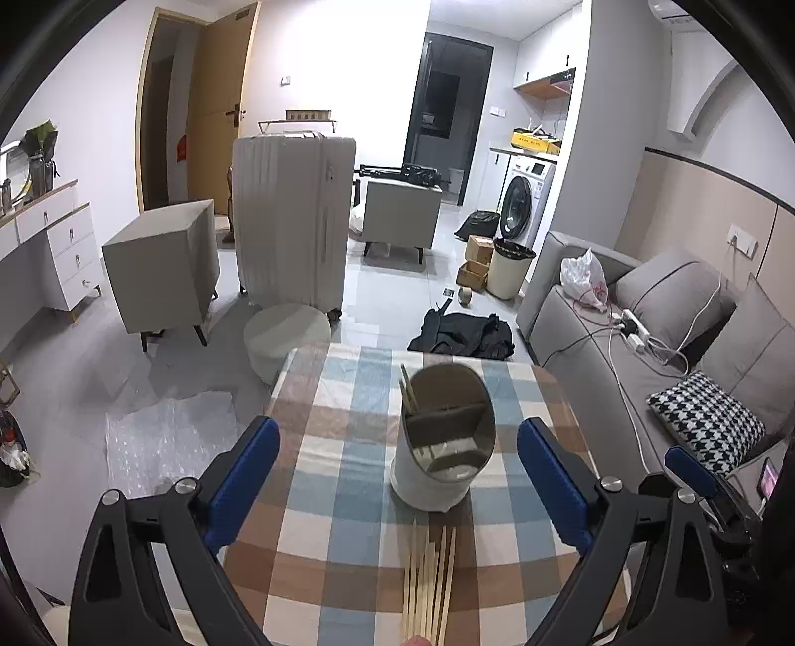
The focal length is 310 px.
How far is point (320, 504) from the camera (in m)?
0.353
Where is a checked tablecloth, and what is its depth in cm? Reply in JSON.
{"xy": [338, 477], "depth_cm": 39.0}
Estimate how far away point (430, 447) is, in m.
0.350
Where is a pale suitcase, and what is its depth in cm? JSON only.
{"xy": [293, 223], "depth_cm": 86.1}
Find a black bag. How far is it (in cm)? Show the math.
Pixel: (462, 336)
Endpoints: (423, 324), (511, 334)
Span in the image = √((511 - 423)² + (334 - 324)²) = 89 px
Actual span ≈ 36.0 cm
Depth = focal length · actual span / span in the image = 310 · 36.0 / 89 = 125.4 cm
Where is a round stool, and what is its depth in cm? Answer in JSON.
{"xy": [286, 333], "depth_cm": 87.0}
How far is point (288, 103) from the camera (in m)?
1.984
